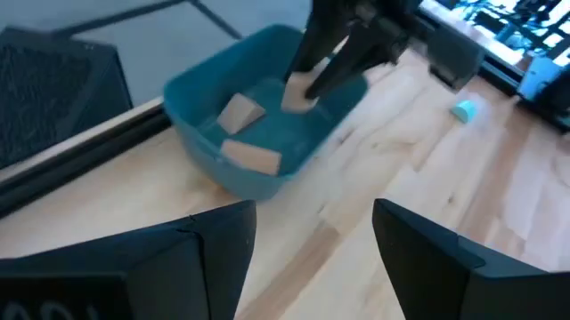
Can you estimate how wide the tan wooden block at 242,111 actually is?
a. 0.08 m
b. 0.05 m
c. 0.01 m
d. 0.03 m
b
Report the point-to-point distance between the tan wooden block at 242,111 and the teal tub at 250,66.
a. 0.06 m
b. 0.03 m
c. 0.13 m
a
